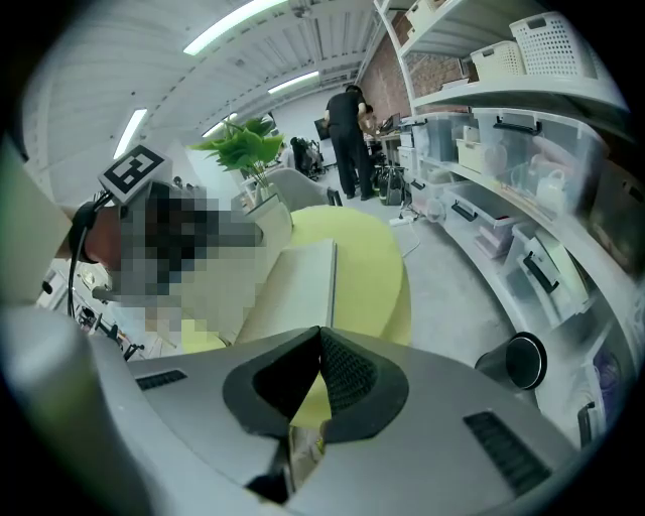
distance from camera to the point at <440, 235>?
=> Roughly 1.08 m
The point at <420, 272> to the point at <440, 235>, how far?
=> Roughly 0.46 m
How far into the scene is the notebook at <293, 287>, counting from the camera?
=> Roughly 0.24 m
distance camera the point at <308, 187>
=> Roughly 0.83 m
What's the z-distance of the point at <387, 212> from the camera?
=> Roughly 1.59 m
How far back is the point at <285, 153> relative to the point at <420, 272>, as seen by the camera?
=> Roughly 1.62 m
